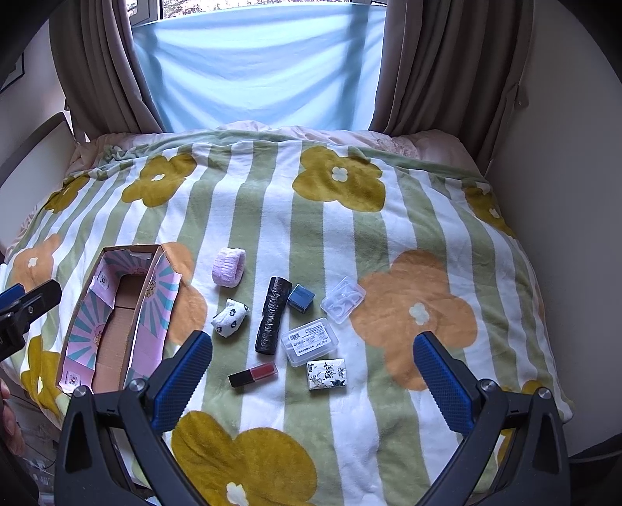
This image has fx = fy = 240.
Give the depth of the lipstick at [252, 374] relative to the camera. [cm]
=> approx. 35.3cm
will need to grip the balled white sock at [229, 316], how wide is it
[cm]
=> approx. 4.2cm
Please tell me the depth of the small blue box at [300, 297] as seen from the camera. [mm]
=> approx. 429mm
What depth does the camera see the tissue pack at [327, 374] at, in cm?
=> approx. 35.5cm
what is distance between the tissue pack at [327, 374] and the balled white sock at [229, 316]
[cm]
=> approx. 19.2cm
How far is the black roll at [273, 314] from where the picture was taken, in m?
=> approx. 0.418m
